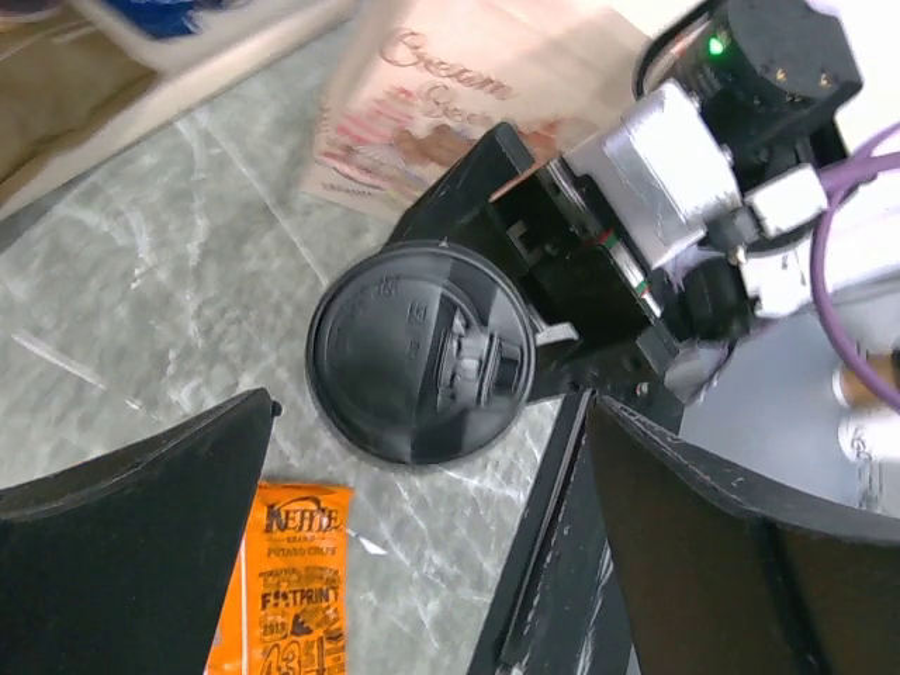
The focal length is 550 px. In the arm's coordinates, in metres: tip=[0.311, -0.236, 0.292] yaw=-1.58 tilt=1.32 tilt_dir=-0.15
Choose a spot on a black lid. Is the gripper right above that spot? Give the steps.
Black lid: pixel (419, 343)
Where the gripper would land: (347, 447)
Error right in the picture ≈ 0.018 m
Error up in the picture ≈ 0.037 m
Picture right, in the arm's axes = (cos(yaw), sin(yaw)) = (cos(-1.58), sin(-1.58)) = (-0.009, -1.000)
Picture up, in the arm's axes = (-sin(yaw), cos(yaw)) = (1.000, -0.009)
Move = error right × picture right + error up × picture up = 0.018 × (-0.009, -1.000) + 0.037 × (1.000, -0.009) = (0.037, -0.018) m
New position = tip + move = (0.311, -0.236) + (0.037, -0.018) = (0.348, -0.254) m
Length of the move = √(0.037² + (-0.018)²) = 0.041 m
Lined up (within 0.02 m)? 0.041 ≥ 0.02, so no
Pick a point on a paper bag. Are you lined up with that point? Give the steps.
Paper bag: pixel (432, 71)
Where the gripper would land: (347, 447)
Error right in the picture ≈ 0.044 m
Error up in the picture ≈ 0.244 m
Picture right, in the arm's axes = (cos(yaw), sin(yaw)) = (cos(-1.58), sin(-1.58)) = (-0.009, -1.000)
Picture up, in the arm's axes = (-sin(yaw), cos(yaw)) = (1.000, -0.009)
Move = error right × picture right + error up × picture up = 0.044 × (-0.009, -1.000) + 0.244 × (1.000, -0.009) = (0.244, -0.046) m
New position = tip + move = (0.311, -0.236) + (0.244, -0.046) = (0.555, -0.282) m
Length of the move = √(0.244² + (-0.046)²) = 0.248 m
Lined up (within 0.02 m)? 0.248 ≥ 0.02, so no
